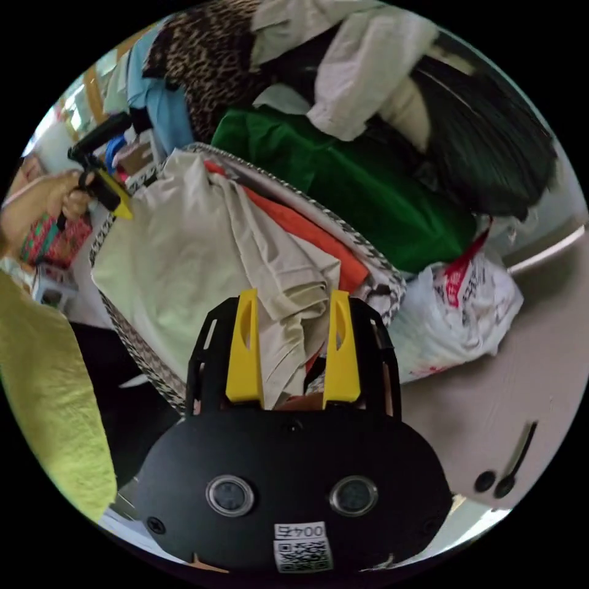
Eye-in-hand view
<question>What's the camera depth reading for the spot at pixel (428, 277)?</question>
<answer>Roughly 29.1 centimetres from the viewpoint.</answer>
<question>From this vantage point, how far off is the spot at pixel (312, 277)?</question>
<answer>Roughly 26.8 centimetres.</answer>
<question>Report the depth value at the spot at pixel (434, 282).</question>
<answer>Around 29.7 centimetres.</answer>
